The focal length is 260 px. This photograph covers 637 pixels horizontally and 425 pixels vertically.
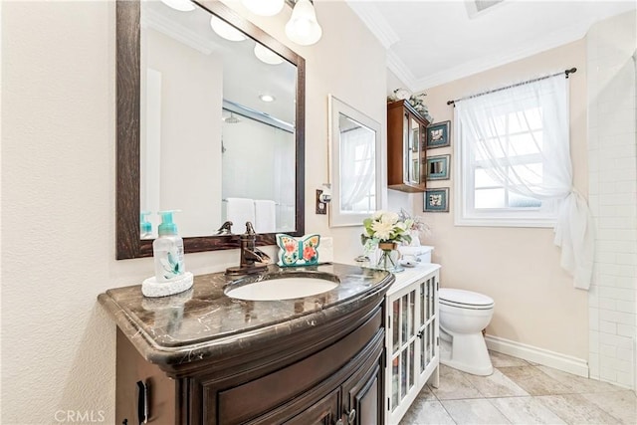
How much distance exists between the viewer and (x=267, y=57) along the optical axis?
1.15 m

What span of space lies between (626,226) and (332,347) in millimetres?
2386

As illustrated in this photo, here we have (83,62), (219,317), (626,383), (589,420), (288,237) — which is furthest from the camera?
(626,383)

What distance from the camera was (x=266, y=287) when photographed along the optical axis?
3.12 feet

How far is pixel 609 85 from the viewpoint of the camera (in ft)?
6.13

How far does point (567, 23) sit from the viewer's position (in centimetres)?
198

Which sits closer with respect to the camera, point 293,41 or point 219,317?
point 219,317

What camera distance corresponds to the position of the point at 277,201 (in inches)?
47.1

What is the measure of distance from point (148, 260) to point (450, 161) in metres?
2.67

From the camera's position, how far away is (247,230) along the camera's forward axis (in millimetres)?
1007

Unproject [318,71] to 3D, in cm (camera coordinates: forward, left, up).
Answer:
(143, 0, 78)

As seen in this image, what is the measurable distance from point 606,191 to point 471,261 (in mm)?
1065

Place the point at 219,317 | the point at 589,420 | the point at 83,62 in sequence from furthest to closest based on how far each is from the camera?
the point at 589,420 > the point at 83,62 > the point at 219,317

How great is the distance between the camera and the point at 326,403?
0.65 metres

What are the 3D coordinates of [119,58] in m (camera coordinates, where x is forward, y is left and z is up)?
(0.74, 0.57, 0.44)

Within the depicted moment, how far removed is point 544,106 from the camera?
212cm

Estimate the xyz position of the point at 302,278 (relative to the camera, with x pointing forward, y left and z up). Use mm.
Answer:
(1004, 64, -255)

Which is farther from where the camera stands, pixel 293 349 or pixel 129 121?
pixel 129 121

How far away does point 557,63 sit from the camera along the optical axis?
2.11m

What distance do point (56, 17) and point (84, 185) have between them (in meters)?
0.43

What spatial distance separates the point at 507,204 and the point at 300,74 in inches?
86.5

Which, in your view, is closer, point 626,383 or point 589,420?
point 589,420

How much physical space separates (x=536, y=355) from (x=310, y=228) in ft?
7.50
